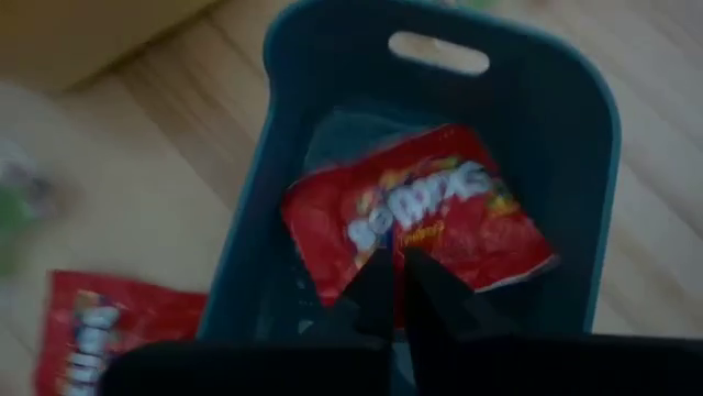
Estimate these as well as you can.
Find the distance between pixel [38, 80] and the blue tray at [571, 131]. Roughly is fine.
~20 cm

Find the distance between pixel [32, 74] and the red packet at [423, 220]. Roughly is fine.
~16 cm

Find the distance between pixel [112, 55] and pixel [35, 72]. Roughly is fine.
~3 cm

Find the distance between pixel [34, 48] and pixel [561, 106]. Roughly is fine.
~18 cm

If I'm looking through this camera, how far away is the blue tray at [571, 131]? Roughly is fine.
I'd say 11 cm.

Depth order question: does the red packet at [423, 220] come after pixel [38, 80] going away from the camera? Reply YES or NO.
NO

